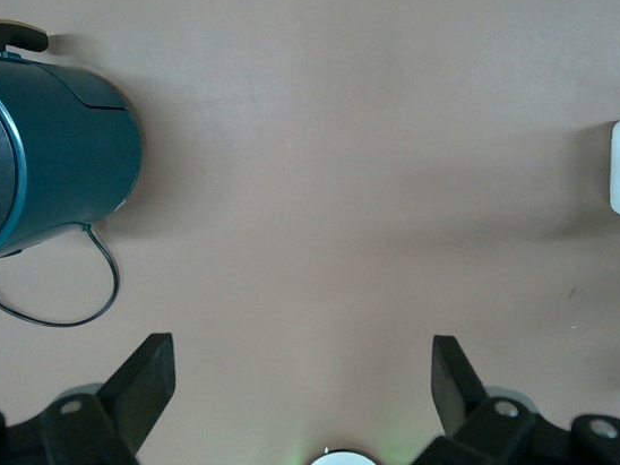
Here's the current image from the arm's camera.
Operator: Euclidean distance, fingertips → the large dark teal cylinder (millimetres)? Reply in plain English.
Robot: The straight-line distance between the gripper tips and the large dark teal cylinder is 406 mm.
